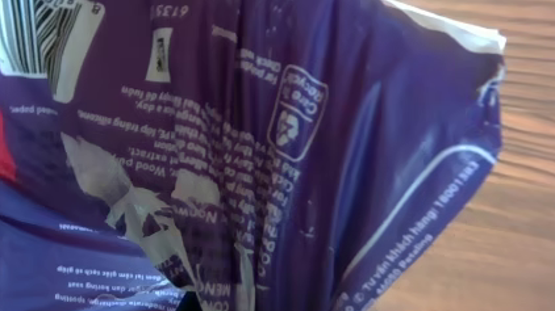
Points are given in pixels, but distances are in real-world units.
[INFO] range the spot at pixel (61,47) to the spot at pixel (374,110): 7.0cm
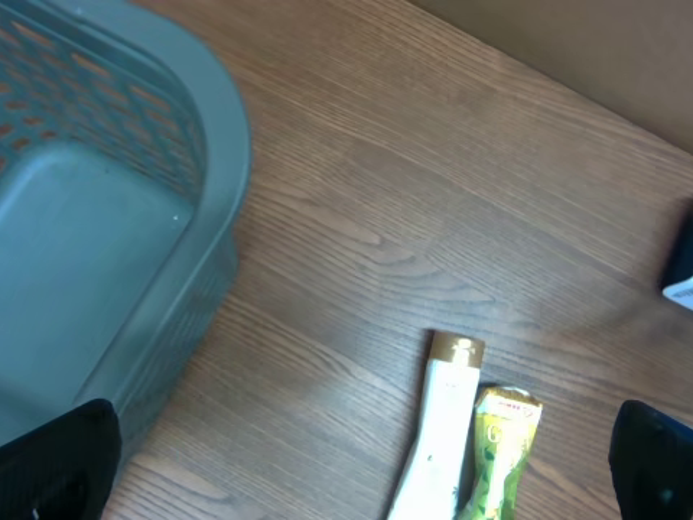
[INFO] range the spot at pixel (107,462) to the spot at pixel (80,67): 24.5cm
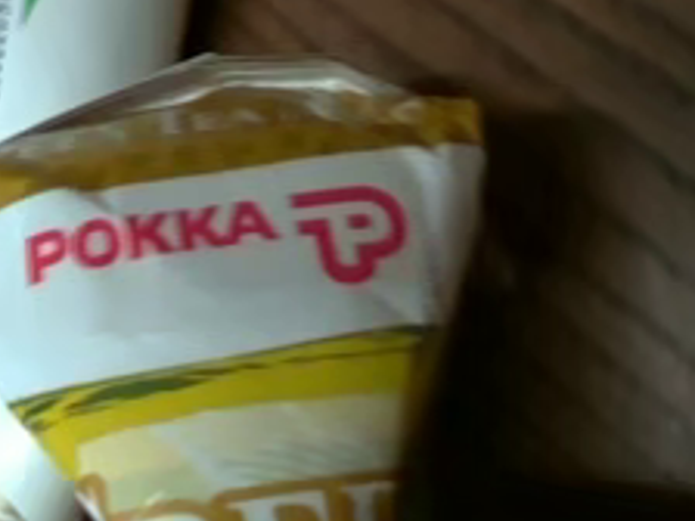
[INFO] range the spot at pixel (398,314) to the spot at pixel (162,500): 2.3cm
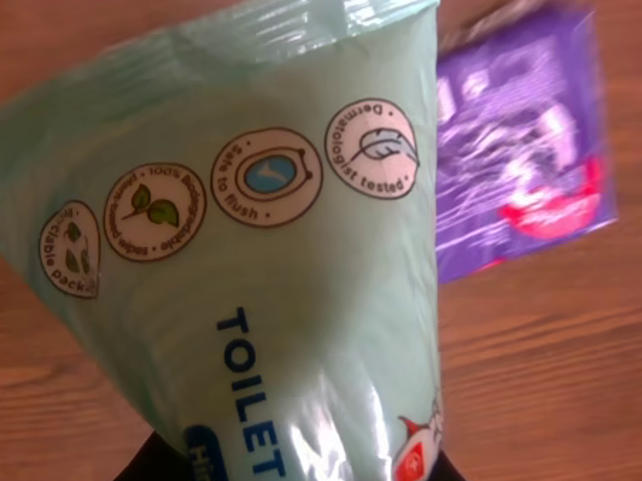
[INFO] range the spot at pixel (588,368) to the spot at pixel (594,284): 7.2cm
